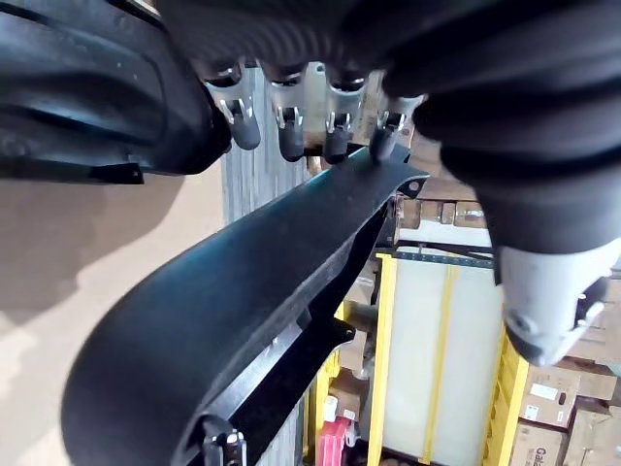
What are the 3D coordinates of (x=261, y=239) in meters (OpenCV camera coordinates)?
(-0.018, -0.004, 0.101)

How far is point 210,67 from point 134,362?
0.291ft

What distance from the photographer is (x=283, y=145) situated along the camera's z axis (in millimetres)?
147

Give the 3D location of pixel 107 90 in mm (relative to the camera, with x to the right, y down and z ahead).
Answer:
(-148, -114, 215)

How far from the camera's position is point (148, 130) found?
25.2 cm

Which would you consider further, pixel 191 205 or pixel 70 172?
pixel 191 205

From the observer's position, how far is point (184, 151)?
293 millimetres

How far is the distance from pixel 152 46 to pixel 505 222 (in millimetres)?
282

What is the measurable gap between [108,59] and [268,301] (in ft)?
0.751

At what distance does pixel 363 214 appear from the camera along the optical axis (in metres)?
0.109

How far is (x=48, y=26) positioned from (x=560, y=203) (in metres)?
0.265

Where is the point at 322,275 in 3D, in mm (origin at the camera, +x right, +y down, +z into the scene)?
(6, 21, 259)

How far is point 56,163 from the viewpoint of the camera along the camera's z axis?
0.200 m

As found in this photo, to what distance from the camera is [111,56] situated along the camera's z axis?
0.210m

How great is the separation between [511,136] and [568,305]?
88 millimetres

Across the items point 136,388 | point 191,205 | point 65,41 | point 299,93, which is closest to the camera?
point 136,388

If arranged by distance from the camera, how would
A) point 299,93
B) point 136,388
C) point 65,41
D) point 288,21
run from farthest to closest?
point 65,41 → point 299,93 → point 136,388 → point 288,21

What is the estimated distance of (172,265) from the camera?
10.1cm

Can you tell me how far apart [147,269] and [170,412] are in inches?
9.38

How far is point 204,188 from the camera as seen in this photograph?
1.116ft

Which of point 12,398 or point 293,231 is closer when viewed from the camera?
point 293,231

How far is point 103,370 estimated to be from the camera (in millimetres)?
91

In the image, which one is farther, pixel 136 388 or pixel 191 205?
pixel 191 205
